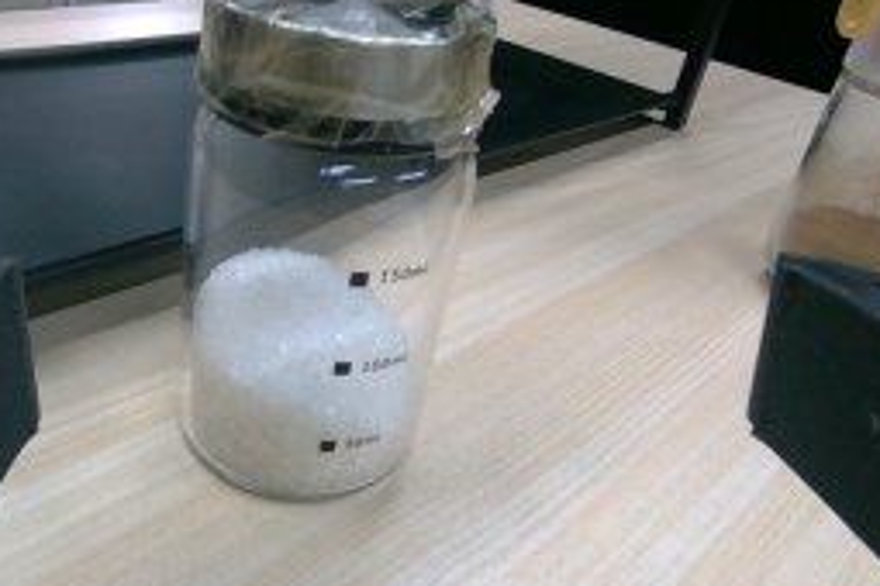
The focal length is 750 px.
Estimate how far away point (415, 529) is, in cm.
18.5
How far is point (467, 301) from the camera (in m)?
0.278
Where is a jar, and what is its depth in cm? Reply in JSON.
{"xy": [333, 239], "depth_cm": 15.4}
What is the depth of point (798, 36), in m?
1.038
